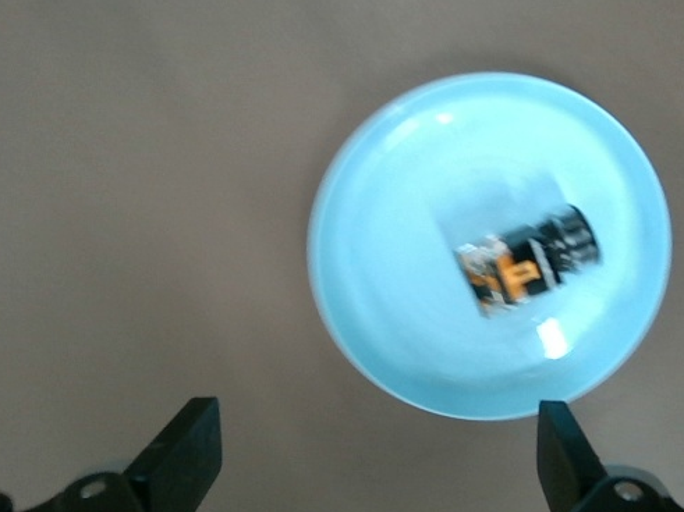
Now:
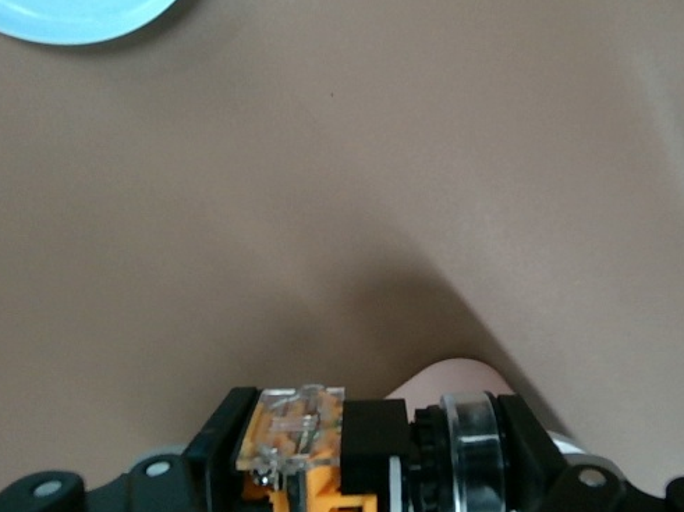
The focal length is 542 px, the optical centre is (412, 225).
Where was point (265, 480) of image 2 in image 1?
moved
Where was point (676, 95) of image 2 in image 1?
out of view
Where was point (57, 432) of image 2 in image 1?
out of view
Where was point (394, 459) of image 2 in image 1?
moved
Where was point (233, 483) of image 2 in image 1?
on the gripper
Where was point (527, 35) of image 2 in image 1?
out of view
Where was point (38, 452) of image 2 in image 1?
out of view
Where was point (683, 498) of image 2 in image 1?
on the gripper
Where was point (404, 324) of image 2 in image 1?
out of view
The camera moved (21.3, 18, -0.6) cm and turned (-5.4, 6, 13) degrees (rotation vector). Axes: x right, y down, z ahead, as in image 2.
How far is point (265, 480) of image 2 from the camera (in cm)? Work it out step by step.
Match in image 1: it moved, so can't triangulate
Estimated depth ≈ 12.5 cm
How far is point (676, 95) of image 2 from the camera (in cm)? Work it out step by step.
Match in image 1: out of view, so can't triangulate
Estimated depth ≈ 40.3 cm
